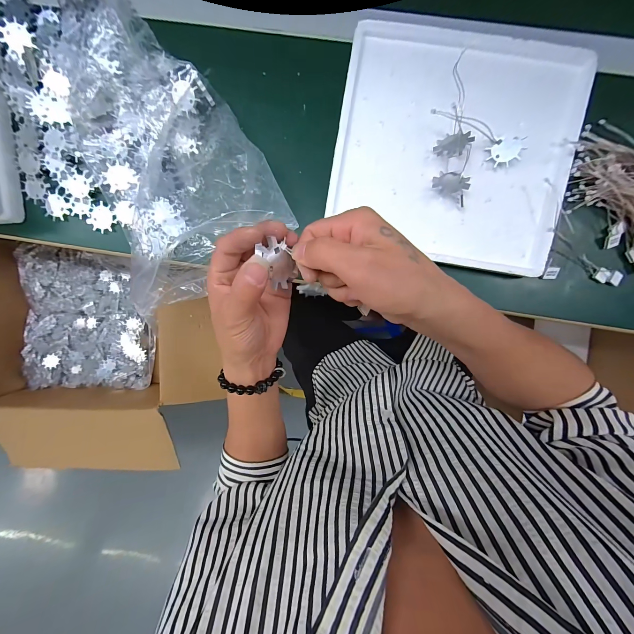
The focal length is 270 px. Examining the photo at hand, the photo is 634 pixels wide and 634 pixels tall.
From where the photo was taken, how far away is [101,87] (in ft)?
1.032

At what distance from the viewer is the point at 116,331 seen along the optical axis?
0.723 meters

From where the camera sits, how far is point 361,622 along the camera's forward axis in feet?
0.488

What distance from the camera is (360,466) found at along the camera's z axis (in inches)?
10.92

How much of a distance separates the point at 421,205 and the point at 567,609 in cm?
35.0

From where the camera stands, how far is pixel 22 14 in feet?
1.122

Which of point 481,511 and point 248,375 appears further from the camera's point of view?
point 248,375

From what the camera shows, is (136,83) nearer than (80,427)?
Yes

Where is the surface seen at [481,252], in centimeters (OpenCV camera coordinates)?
(20.6, -8.0, 34.0)

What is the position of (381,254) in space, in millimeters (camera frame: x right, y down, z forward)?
(40, -39, 167)

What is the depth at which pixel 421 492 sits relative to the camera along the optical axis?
23.1 cm

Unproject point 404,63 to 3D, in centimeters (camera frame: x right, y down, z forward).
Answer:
(10.3, -29.8, 31.9)

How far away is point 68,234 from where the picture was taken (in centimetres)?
38.3

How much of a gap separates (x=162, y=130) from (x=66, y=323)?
0.672 m

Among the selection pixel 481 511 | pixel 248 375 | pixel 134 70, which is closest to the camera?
pixel 481 511

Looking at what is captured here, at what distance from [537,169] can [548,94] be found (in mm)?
82

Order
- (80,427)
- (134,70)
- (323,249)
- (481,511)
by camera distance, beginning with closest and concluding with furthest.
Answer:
(323,249)
(481,511)
(134,70)
(80,427)

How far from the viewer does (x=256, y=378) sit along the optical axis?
278 millimetres

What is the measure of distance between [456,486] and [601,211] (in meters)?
0.372

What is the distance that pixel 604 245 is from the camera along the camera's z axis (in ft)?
1.115

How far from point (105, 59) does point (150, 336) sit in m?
0.599

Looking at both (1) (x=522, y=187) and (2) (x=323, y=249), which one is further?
(1) (x=522, y=187)

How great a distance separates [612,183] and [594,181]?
0.016 meters
